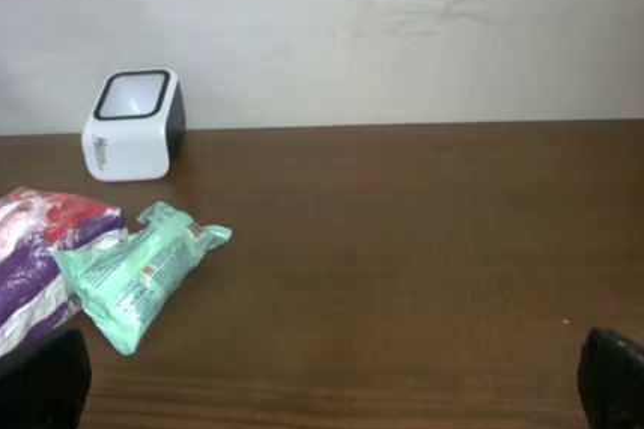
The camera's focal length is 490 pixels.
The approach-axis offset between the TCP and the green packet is 19.0 cm.
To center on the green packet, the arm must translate left.
